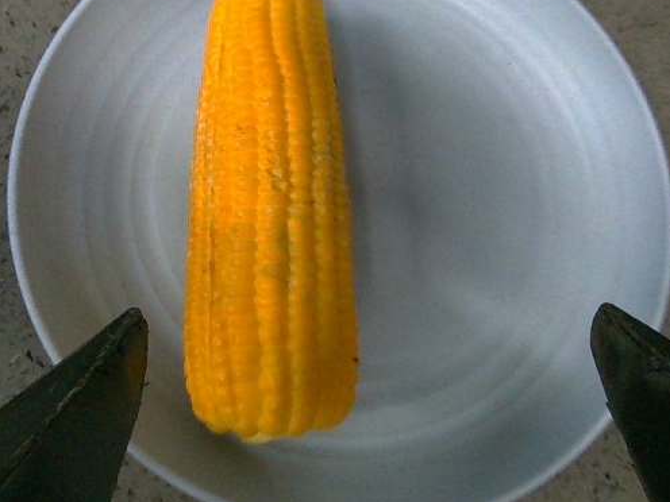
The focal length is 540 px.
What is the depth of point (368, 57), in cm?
21.7
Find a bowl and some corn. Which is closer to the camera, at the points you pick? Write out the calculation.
Bowl: pixel (509, 181), depth: about 21.0 cm
Corn: pixel (270, 312), depth: about 14.2 cm
Comparison: 14.2 < 21.0
Answer: corn
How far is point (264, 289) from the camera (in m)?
0.143
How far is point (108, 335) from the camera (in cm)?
8.9
